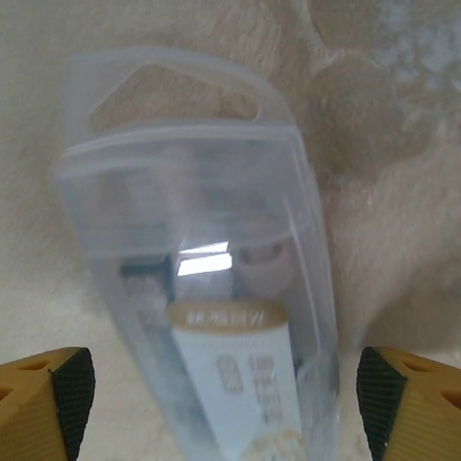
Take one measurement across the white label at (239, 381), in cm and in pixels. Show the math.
True span ≈ 2.2 cm
Edge pixels: (195, 387), (294, 374)
Apparent span = √((294 − 195)² + (387 − 374)²) = 100 px
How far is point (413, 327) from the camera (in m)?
0.09
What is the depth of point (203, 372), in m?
0.08
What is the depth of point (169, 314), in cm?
7.4
